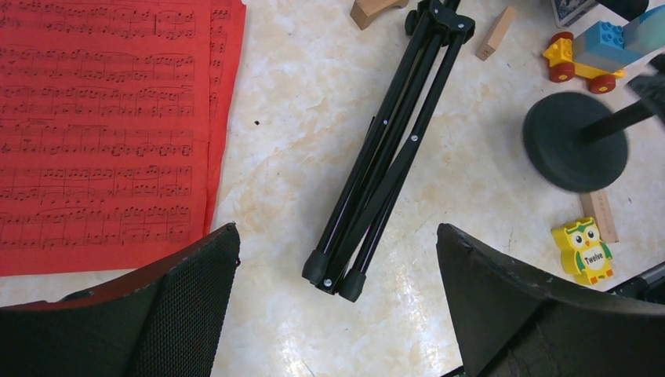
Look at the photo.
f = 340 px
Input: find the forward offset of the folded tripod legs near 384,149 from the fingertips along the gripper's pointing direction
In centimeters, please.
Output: 15.1 centimetres
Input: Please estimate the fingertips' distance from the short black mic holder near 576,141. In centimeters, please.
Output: 29.9 centimetres
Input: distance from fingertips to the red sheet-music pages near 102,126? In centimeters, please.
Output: 28.6 centimetres
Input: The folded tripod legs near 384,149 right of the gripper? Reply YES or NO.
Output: YES
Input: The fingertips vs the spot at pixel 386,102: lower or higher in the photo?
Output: lower
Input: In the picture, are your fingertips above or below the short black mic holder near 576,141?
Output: below
